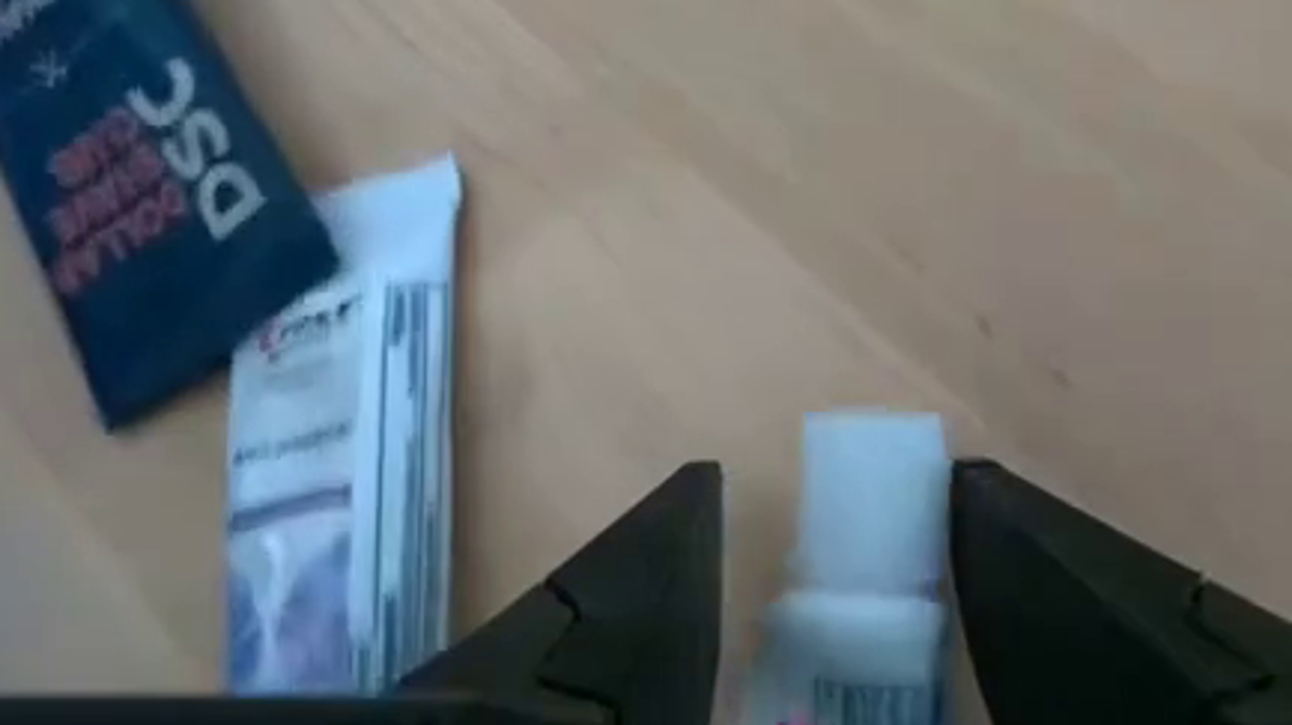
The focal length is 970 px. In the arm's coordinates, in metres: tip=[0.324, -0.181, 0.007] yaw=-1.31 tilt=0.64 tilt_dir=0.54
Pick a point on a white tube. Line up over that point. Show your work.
White tube: pixel (860, 657)
Spot straight below the gripper: (836, 500)
Offset right in the image: about 0.003 m
Offset up in the image: about -0.017 m
Image right, in the arm's axes = (cos(yaw), sin(yaw)) = (cos(-1.31), sin(-1.31)) = (0.258, -0.966)
Image up, in the arm's axes = (-sin(yaw), cos(yaw)) = (0.966, 0.258)
Move = offset right * image right + offset up * image up = 0.003 * (0.258, -0.966) + (-0.017) * (0.966, 0.258) = (-0.016, -0.007) m
Target = tip + move = (0.324, -0.181) + (-0.016, -0.007) = (0.308, -0.188) m
Length of the move = sqrt((-0.016)^2 + (-0.007)^2) = 0.017 m
Lined up before moving (within 0.02 m)? 0.017 < 0.02, so yes
